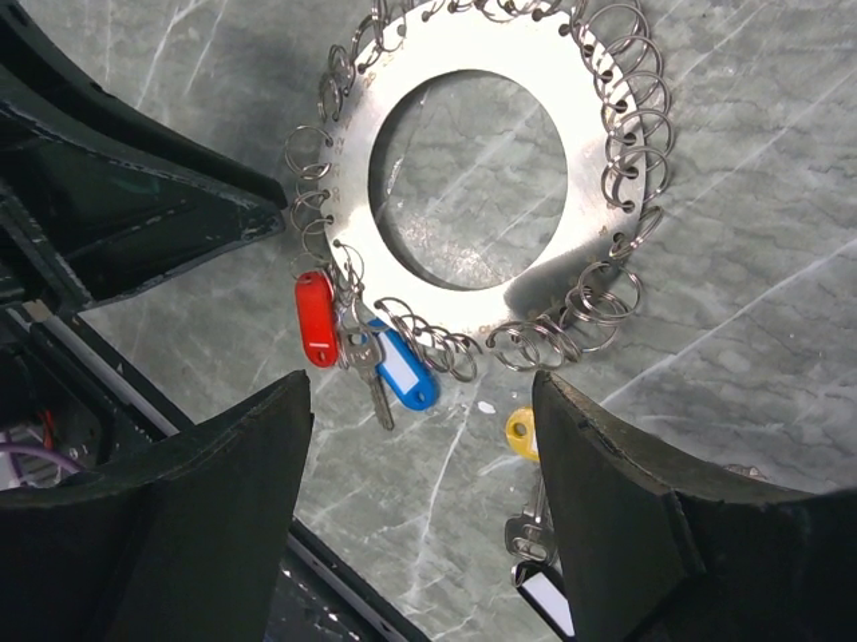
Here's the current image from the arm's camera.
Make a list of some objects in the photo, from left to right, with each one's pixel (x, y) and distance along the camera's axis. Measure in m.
red key tag: [314, 292], 0.255 m
silver key: [364, 357], 0.257 m
blue key tag: [410, 380], 0.241 m
yellow key tag: [521, 436], 0.223 m
silver metal ring plate: [528, 51], 0.192 m

